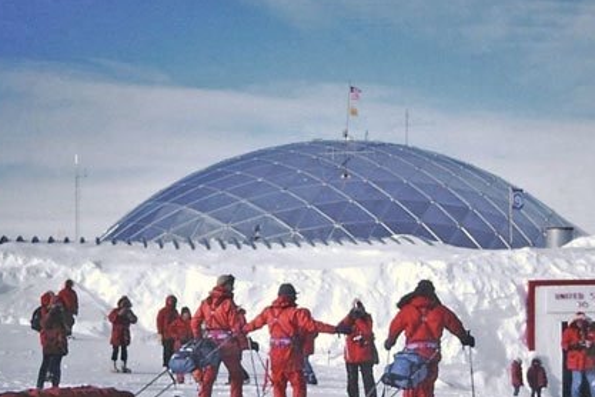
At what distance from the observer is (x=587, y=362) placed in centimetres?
1518

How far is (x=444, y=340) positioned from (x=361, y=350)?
750cm

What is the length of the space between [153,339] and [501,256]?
870 centimetres

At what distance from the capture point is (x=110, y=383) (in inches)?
532

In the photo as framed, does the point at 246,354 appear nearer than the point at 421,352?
No

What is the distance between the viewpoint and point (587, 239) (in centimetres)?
2369

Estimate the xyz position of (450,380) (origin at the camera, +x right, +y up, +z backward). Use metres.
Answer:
(3.10, -3.70, -17.62)

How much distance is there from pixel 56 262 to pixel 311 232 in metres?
7.51

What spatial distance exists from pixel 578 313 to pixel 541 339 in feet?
2.72

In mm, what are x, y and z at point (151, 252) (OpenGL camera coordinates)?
(-4227, -1569, -25849)

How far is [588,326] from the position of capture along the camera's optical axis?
15.6 metres

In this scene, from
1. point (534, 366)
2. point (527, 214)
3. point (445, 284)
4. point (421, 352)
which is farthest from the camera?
point (527, 214)

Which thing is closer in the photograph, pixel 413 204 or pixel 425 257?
pixel 425 257

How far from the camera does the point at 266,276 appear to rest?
75.9 ft

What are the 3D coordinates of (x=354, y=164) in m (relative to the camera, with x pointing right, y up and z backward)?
(2.14, 1.24, -32.83)

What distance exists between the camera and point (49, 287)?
24.5m

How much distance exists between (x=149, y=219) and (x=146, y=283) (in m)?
8.90

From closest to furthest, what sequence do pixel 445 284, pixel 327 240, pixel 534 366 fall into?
pixel 534 366
pixel 445 284
pixel 327 240

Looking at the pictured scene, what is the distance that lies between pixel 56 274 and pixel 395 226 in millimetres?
10141

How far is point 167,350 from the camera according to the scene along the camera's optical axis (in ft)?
50.1

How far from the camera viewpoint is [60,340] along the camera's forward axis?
38.6ft

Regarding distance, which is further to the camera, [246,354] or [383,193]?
[383,193]

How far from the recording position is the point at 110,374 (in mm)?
14919
